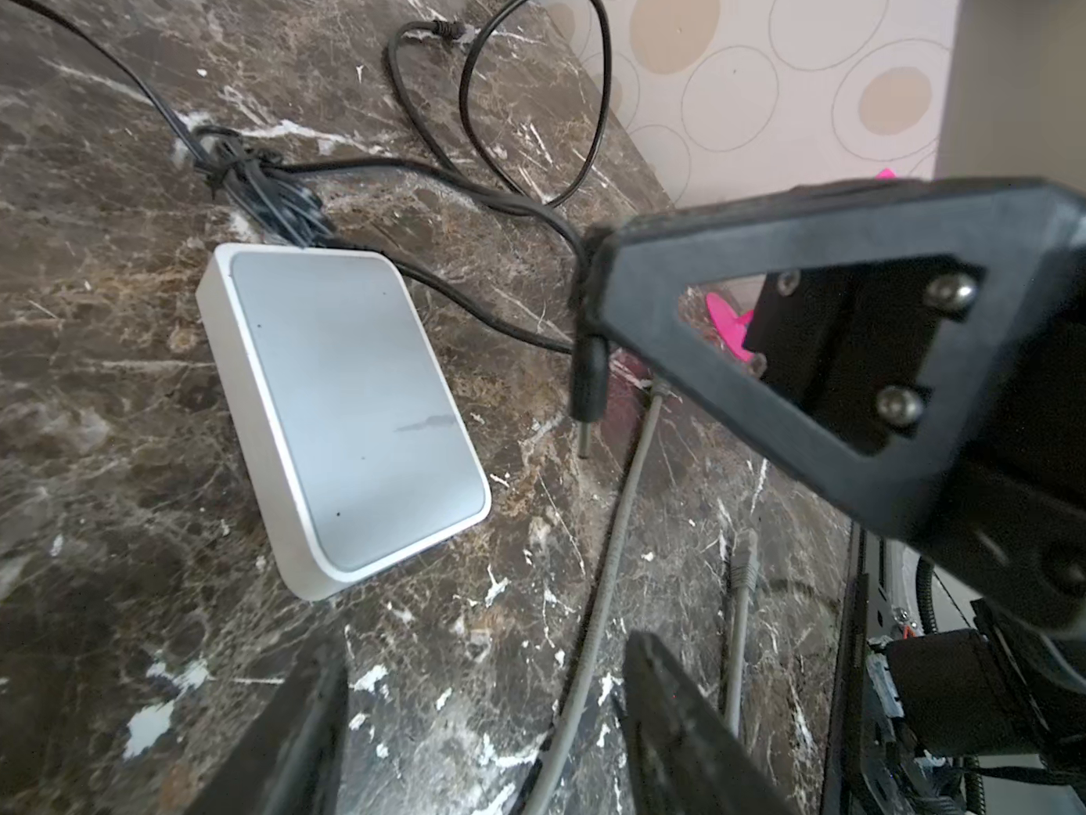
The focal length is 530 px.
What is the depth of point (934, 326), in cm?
9.5
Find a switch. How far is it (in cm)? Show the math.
Position in the image: (348, 417)
Edge pixels: (290, 247), (396, 564)
Size in pixels = sqrt((396 - 290)^2 + (564 - 247)^2) = 334 px
Actual size: about 10.3 cm
Distance = focal length * actual size / size in pixels = 530 * 10.3 / 334 = 16.3 cm
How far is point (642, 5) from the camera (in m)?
0.639
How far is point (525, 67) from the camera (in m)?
0.488
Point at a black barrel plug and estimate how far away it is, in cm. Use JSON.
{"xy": [591, 376], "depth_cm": 10.2}
